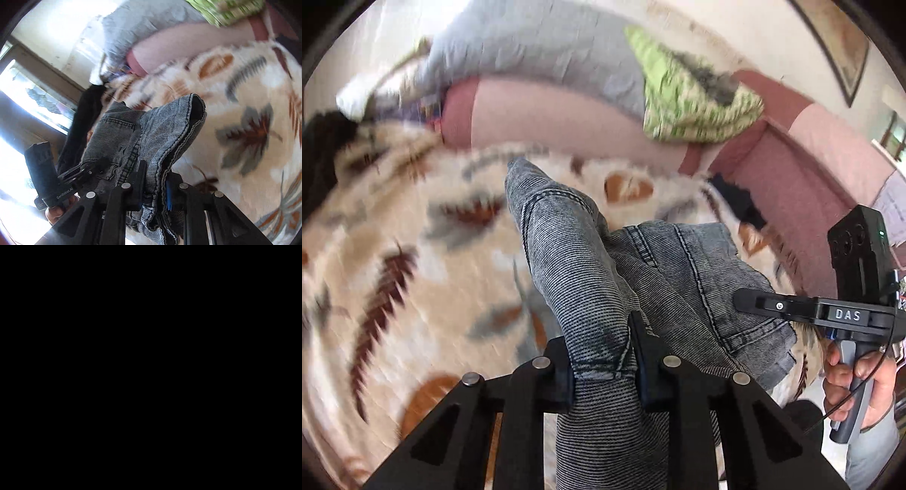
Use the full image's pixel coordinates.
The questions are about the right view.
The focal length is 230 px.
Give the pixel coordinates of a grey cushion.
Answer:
(547, 49)

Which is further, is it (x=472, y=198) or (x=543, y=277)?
(x=472, y=198)

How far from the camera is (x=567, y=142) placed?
1.735ft

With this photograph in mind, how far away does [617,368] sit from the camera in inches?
3.31

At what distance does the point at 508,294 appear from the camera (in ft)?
0.832

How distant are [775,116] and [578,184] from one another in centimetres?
75.5

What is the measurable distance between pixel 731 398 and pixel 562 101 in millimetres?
605

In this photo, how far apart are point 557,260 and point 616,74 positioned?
1.784 ft

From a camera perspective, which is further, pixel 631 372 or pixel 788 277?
pixel 788 277

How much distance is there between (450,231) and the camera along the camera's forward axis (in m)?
0.275

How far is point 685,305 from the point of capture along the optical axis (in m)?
0.160

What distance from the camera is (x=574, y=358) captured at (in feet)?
0.283

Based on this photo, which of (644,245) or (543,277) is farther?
(644,245)

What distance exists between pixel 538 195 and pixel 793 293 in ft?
2.188

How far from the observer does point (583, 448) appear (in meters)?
0.068

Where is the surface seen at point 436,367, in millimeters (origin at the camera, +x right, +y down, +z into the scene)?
(-166, 109, 168)

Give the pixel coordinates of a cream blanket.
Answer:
[396, 264]

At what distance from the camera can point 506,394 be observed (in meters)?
0.066

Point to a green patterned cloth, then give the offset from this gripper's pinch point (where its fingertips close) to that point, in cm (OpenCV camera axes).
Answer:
(691, 102), offset (21.4, -41.4, 30.4)

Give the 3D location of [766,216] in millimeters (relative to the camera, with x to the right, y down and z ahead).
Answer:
(566, -148, 649)
